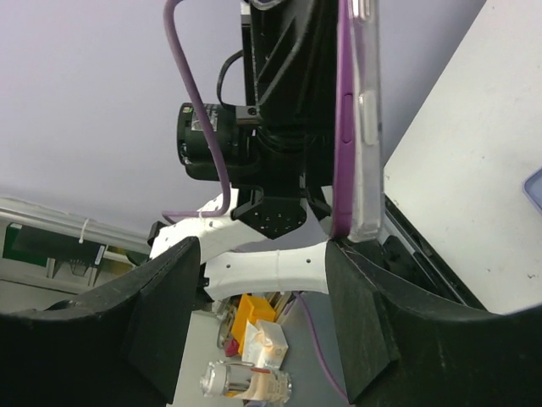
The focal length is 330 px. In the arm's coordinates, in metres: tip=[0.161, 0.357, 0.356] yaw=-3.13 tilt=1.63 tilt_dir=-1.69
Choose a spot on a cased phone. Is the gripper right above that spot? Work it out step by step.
Cased phone: at (356, 127)
Going straight down, the gripper lands: right of the picture
Offset right in the picture ≈ 0.063 m (measured parallel to the ground, though from here the point appears left of the landing spot)
Offset up in the picture ≈ 0.007 m
Picture right, in the arm's axes = (cos(yaw), sin(yaw)) = (cos(-3.13), sin(-3.13)) = (-1.000, -0.012)
Picture up, in the arm's axes = (-sin(yaw), cos(yaw)) = (0.012, -1.000)
Move = offset right × picture right + offset up × picture up = 0.063 × (-1.000, -0.012) + 0.007 × (0.012, -1.000) = (-0.063, -0.008) m
New position = tip + move = (0.161, 0.357) + (-0.063, -0.008) = (0.098, 0.349) m
Distance to move = √((-0.063)² + (-0.008)²) = 0.064 m
Lined up (within 0.02 m)? 0.064 ≥ 0.02, so no
